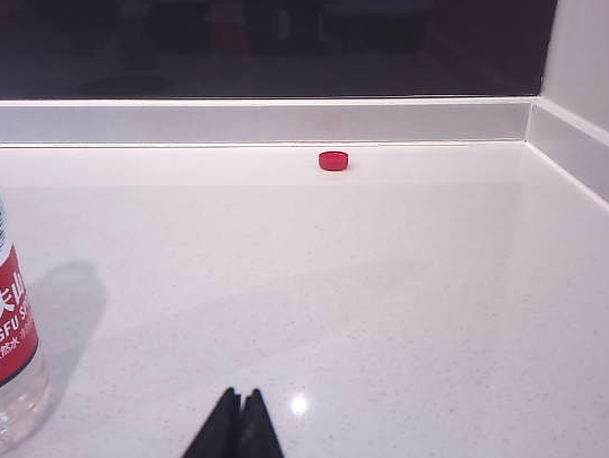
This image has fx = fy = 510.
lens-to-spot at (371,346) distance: 30.0 centimeters
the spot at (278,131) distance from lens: 63.9 centimeters
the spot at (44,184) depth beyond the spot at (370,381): 24.8 centimeters
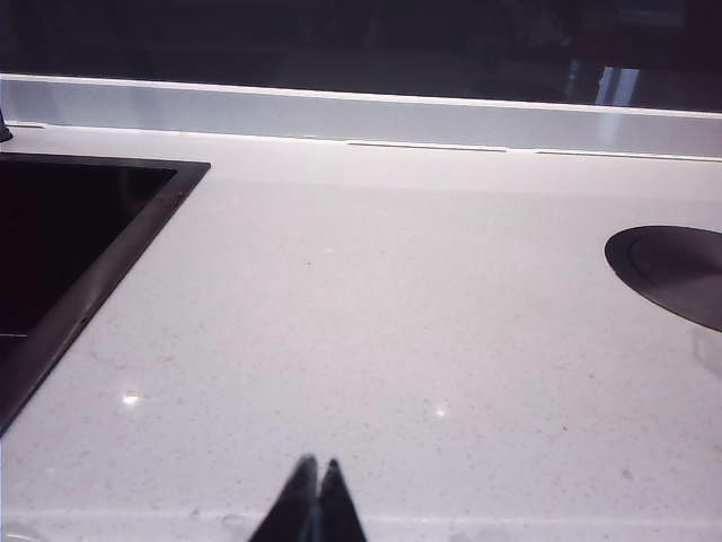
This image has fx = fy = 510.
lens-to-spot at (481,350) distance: 28.3 centimeters
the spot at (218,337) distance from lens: 28.0 centimeters
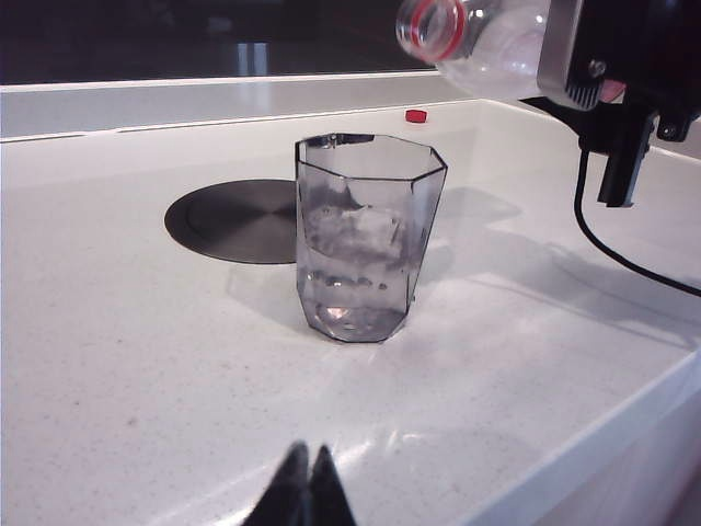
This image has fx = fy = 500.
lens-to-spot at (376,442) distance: 22.6 centimeters
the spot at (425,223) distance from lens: 26.1 centimeters
